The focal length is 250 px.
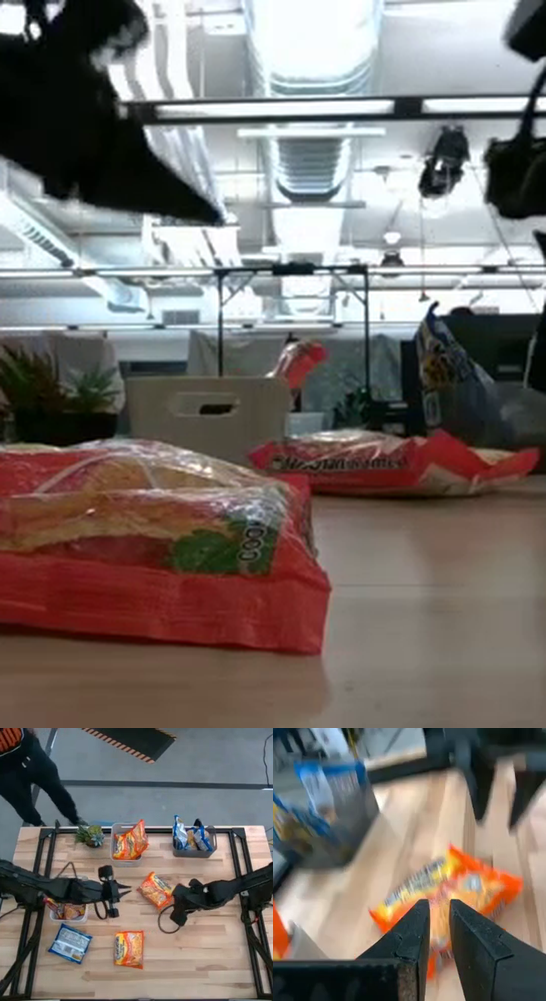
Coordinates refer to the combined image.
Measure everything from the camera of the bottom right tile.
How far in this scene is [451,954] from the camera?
24.7 cm

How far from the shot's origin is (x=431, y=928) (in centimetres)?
24.6

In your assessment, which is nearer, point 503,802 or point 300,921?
point 300,921

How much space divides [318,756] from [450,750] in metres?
4.35

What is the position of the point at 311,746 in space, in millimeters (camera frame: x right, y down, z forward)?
(-1616, -1953, 4080)

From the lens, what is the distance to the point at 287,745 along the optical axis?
4236 millimetres

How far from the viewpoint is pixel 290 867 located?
0.46 metres

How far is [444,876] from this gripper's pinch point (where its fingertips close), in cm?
19.0

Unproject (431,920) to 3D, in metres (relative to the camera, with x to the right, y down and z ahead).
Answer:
(0.023, 0.057, 0.252)

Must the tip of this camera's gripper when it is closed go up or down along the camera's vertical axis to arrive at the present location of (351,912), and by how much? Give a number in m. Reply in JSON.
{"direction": "down", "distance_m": 0.047}

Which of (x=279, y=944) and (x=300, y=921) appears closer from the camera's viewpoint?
(x=279, y=944)

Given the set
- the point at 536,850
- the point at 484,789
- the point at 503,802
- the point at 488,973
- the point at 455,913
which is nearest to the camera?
the point at 488,973

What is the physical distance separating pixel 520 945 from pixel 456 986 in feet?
0.63

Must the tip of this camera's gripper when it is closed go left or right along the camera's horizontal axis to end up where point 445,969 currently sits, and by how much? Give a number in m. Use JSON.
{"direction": "right", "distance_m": 0.023}

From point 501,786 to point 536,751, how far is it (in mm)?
234

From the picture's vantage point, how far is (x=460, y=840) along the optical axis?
0.37 m

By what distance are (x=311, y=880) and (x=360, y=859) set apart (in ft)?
0.30

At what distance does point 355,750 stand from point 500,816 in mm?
3864

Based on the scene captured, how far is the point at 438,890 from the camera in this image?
0.28 metres

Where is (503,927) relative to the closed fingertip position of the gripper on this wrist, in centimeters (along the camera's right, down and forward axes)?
(8.6, 4.6, 14.6)

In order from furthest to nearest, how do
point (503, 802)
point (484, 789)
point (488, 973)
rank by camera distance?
point (503, 802) → point (484, 789) → point (488, 973)

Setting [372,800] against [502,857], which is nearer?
[502,857]

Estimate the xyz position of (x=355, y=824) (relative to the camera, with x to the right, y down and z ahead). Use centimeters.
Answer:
(-9.4, -7.0, 43.4)

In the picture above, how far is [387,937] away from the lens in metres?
0.07

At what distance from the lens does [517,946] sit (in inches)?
2.49

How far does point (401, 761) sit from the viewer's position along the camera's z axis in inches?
24.50

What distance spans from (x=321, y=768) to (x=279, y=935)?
28.0 centimetres
